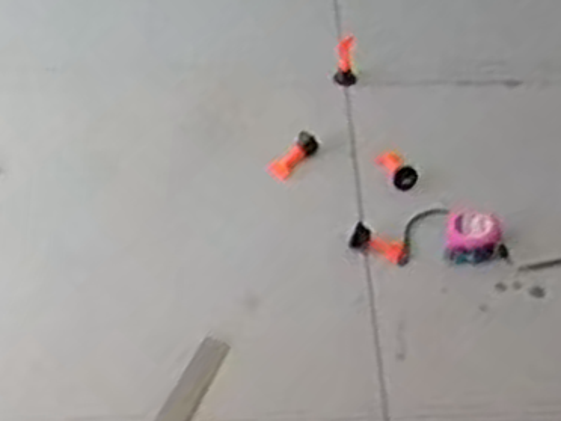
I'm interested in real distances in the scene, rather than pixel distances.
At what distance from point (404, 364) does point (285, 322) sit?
0.161 metres

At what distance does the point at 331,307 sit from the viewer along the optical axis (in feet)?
4.541

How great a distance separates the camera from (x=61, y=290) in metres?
1.381

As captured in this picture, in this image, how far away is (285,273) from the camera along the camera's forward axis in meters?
1.397

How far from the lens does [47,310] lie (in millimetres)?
1373

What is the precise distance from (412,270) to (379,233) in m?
0.067

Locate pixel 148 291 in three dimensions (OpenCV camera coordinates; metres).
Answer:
(-0.161, 0.099, 1.384)

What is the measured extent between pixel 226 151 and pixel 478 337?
0.437 metres

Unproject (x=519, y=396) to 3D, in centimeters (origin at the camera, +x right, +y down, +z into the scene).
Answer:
(26.2, 20.3, 122.3)

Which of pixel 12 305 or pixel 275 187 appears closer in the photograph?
pixel 12 305

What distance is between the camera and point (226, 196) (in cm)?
146.8

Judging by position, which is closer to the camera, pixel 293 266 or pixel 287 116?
pixel 293 266

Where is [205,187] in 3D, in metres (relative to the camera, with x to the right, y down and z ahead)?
(-0.096, -0.029, 1.470)

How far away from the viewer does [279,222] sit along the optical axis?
144.2 cm

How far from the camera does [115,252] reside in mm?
1391

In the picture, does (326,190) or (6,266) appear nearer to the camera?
(6,266)

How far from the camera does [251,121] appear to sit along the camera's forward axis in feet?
5.077

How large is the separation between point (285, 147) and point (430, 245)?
25.5 centimetres

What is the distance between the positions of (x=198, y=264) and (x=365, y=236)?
213 mm

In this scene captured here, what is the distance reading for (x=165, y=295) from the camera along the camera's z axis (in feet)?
4.539

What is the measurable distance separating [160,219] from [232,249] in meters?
0.097
